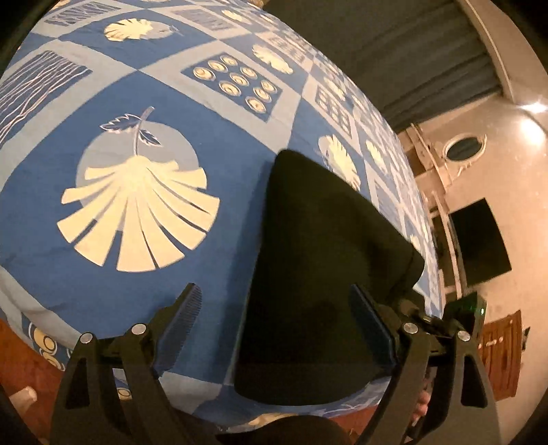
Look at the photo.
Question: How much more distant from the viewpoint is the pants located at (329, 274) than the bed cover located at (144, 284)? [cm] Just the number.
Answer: 5.2

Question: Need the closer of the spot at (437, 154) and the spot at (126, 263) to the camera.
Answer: spot at (126, 263)

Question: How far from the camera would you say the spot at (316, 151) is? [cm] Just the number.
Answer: 32.0

